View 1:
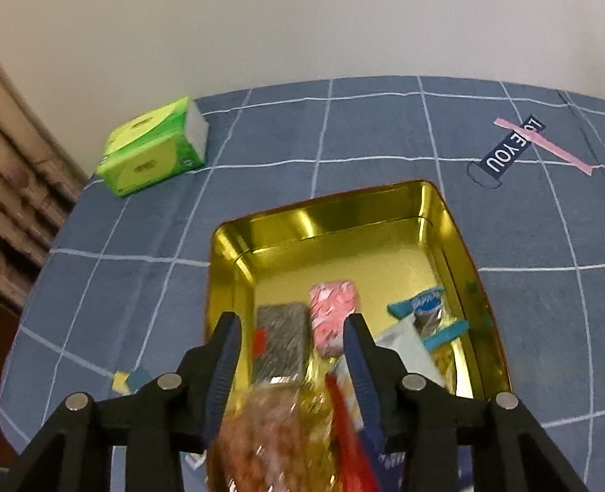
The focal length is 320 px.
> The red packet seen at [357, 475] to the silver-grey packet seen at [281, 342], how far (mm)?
100 mm
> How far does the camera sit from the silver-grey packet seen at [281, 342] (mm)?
205 mm
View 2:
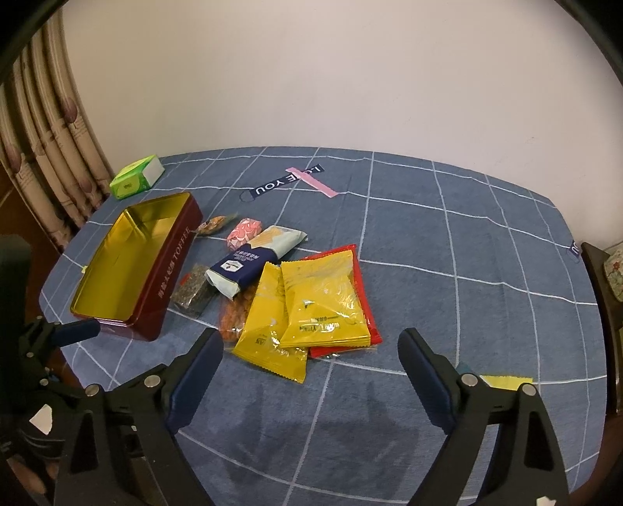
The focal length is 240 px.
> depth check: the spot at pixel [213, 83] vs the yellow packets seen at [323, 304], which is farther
the spot at pixel [213, 83]
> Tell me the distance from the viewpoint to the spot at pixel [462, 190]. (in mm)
354 mm
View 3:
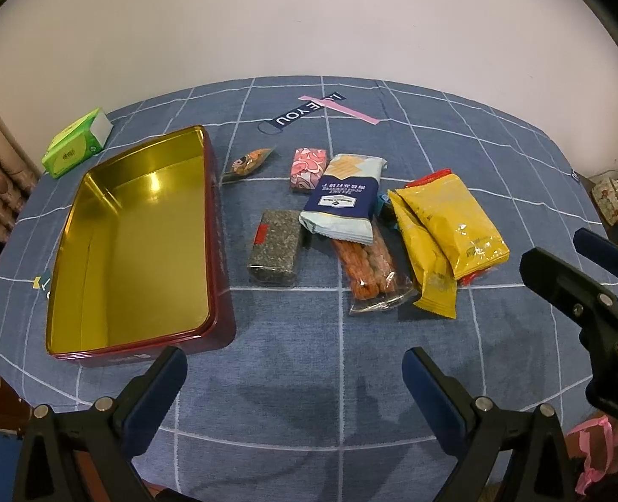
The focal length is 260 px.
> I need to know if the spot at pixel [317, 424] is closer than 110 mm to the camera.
no
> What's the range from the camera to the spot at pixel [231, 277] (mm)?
215 mm
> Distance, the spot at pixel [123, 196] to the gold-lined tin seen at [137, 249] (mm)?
96 mm
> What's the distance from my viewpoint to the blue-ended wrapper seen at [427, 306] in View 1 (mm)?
195 mm
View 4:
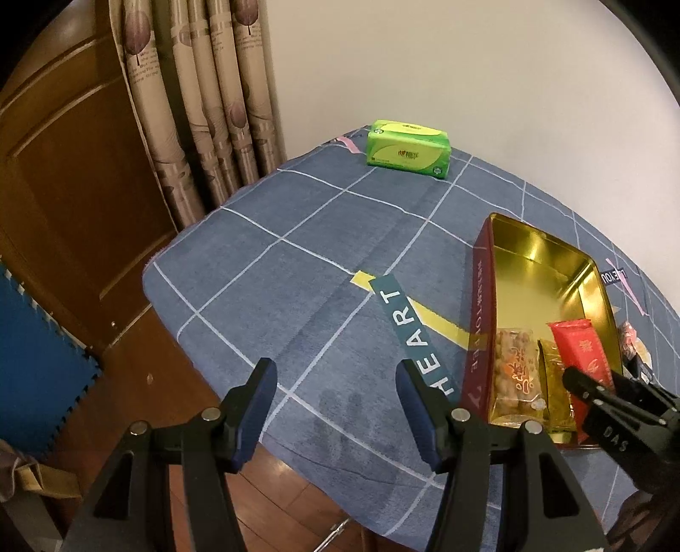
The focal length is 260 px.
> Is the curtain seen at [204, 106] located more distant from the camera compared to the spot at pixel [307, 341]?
yes
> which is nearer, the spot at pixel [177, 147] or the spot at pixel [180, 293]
the spot at pixel [180, 293]
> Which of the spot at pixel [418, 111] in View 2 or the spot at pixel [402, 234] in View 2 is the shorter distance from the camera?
the spot at pixel [402, 234] in View 2
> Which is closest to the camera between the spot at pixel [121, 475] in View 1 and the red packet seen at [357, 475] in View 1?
the red packet seen at [357, 475] in View 1
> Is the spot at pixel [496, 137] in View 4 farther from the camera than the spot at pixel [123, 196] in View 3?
yes
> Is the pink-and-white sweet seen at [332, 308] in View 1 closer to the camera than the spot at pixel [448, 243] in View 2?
yes
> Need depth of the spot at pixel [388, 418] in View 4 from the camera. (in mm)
175 mm
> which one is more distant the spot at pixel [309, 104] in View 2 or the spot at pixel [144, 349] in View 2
the spot at pixel [309, 104] in View 2
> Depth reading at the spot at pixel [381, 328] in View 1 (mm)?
221 mm
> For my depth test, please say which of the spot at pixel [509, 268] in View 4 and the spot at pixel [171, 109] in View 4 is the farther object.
the spot at pixel [171, 109] in View 4
